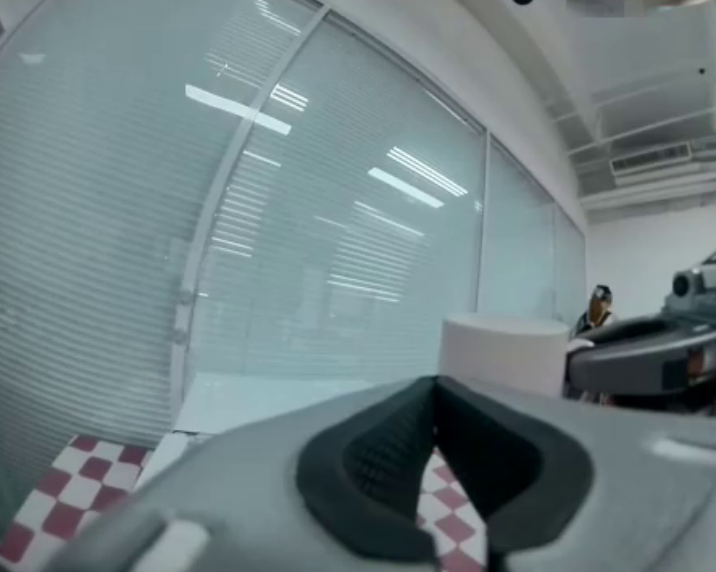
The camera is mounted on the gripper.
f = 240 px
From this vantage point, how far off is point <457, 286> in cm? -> That's 114.1 cm.
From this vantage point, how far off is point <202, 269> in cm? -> That's 66.1 cm.
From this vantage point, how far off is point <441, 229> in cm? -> That's 109.2 cm.
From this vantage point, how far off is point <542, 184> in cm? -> That's 165.5 cm.
